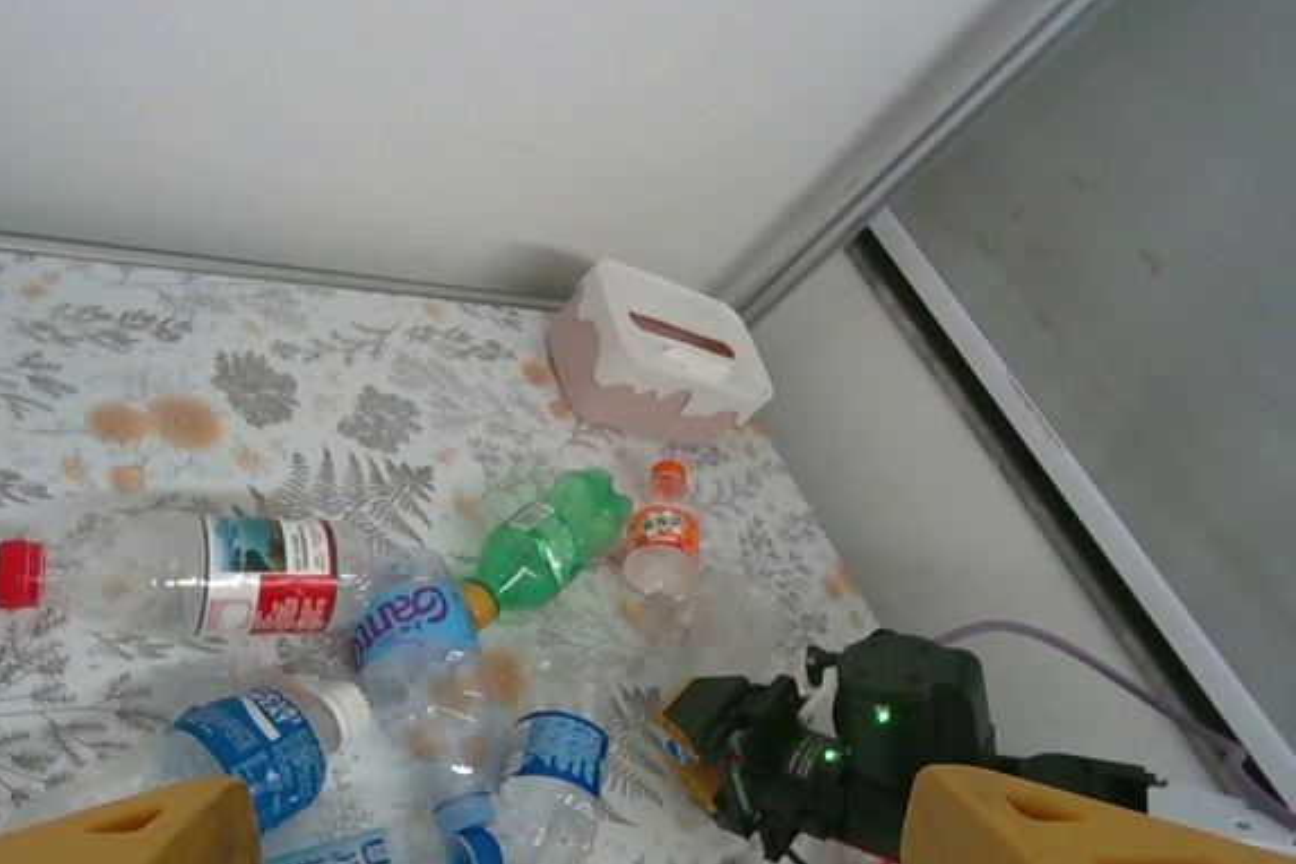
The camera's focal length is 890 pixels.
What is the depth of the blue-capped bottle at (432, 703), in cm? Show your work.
True size ≈ 16.0 cm
Opposite edges: (390, 555), (468, 827)
Apparent size = √((468 - 390)² + (827 - 555)²) = 283 px
Depth = focal length · true size / apparent size = 890 · 16.0 / 283 = 50.3 cm
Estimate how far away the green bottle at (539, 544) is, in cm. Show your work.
True size ≈ 5.7 cm
Opposite edges: (516, 515), (569, 582)
Apparent size = √((569 - 516)² + (582 - 515)²) = 85 px
Depth = focal length · true size / apparent size = 890 · 5.7 / 85 = 59.7 cm
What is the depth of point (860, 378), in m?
1.02
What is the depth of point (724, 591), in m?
0.77
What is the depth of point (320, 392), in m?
0.62
